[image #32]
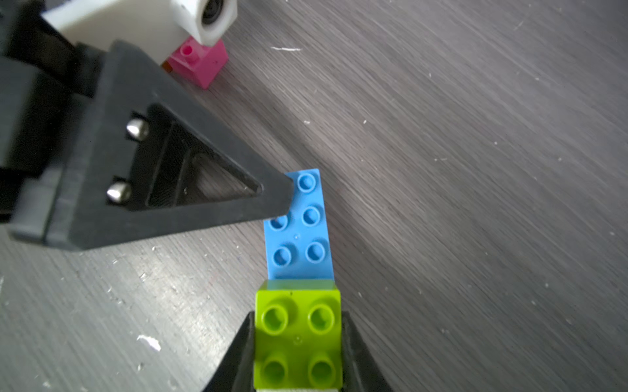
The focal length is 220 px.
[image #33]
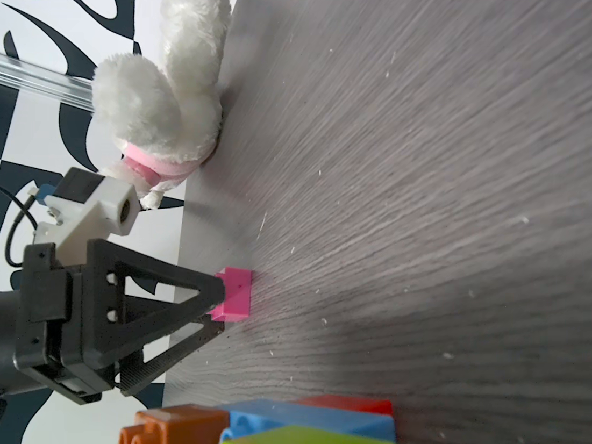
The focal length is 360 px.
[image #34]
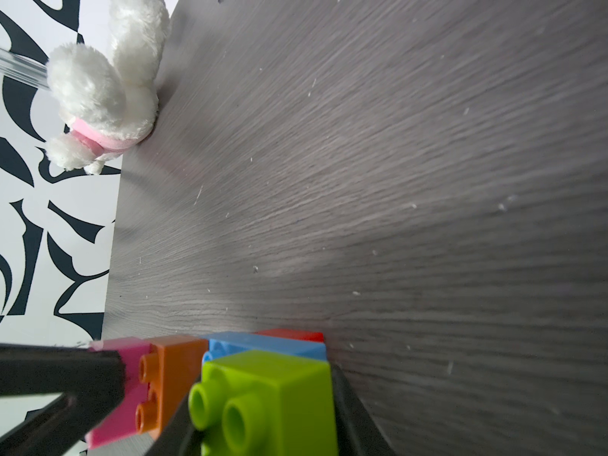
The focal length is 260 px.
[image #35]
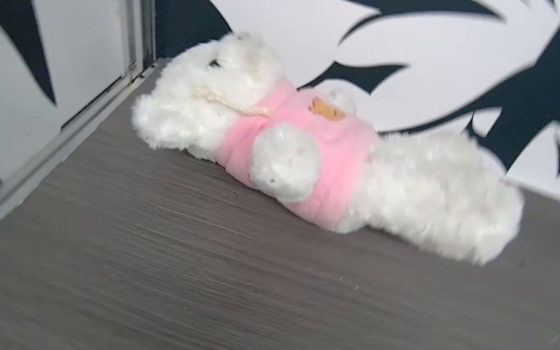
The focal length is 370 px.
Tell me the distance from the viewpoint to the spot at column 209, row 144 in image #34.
22.9 cm
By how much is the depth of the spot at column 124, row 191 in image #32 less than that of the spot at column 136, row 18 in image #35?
40.8 cm
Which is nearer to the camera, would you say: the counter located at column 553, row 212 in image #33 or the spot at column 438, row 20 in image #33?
the counter located at column 553, row 212 in image #33
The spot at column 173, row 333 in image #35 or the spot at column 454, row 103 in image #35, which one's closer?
the spot at column 173, row 333 in image #35
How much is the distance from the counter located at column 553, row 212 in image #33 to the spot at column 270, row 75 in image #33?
26.8 cm
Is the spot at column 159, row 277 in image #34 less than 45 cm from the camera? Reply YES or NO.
YES
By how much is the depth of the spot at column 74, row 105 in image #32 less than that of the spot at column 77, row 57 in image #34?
16.3 cm
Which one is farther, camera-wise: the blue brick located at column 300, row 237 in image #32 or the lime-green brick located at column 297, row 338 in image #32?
the blue brick
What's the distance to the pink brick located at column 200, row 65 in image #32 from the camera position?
15.1 cm
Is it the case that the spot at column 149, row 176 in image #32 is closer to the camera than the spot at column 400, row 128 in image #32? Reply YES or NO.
YES
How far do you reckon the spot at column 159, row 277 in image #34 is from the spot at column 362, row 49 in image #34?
27.7 cm
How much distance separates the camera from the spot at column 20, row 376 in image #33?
19.8 cm
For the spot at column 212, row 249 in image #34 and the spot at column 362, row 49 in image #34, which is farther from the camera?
the spot at column 212, row 249 in image #34
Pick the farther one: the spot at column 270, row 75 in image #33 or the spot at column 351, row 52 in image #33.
the spot at column 270, row 75 in image #33
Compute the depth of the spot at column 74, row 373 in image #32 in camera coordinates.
13.2 cm
